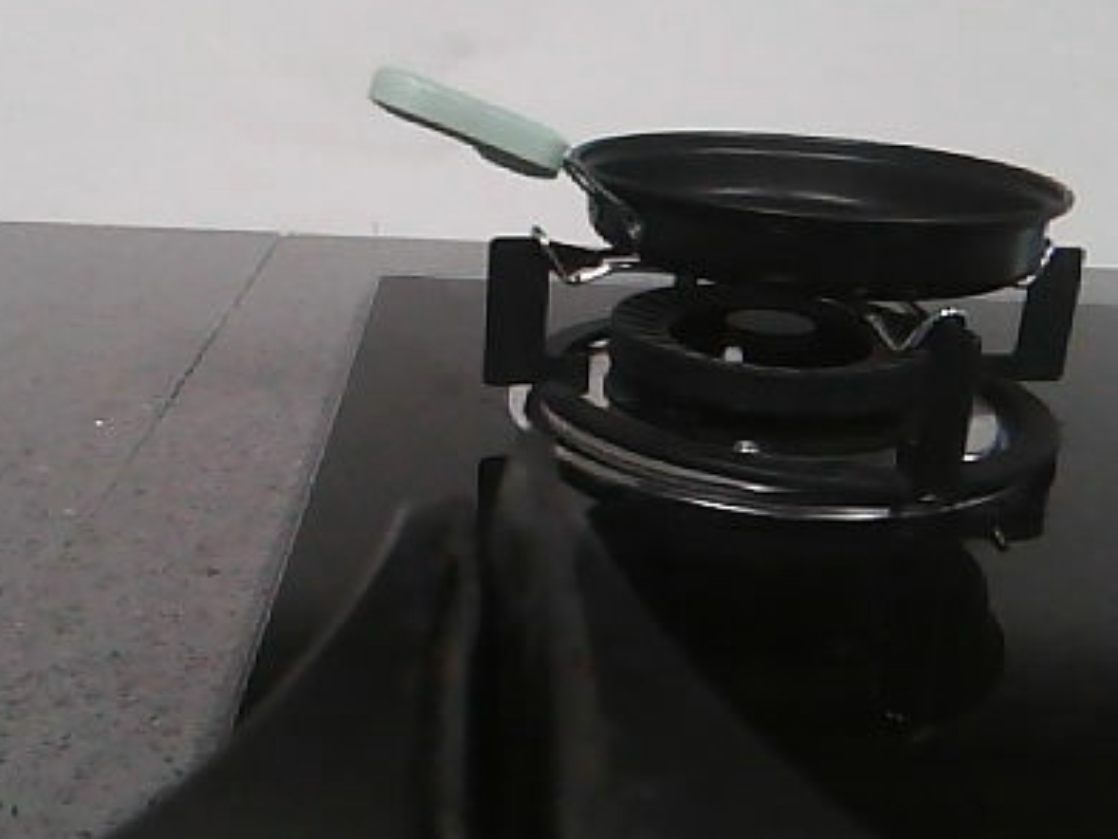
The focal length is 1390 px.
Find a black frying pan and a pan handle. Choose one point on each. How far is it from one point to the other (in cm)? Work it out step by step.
Black frying pan: pixel (735, 228), depth ≈ 40.1 cm
Pan handle: pixel (519, 143), depth ≈ 40.6 cm
Difference across the image ≈ 6.7 cm
Depth difference = 40.6 − 40.1 = 0.5 cm
Straight-line distance = √(difference across the image² + depth difference²) = √(6.7² + 0.5²) = 6.7 cm
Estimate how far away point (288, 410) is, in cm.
48.7
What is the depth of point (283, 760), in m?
0.070
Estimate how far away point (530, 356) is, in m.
0.457
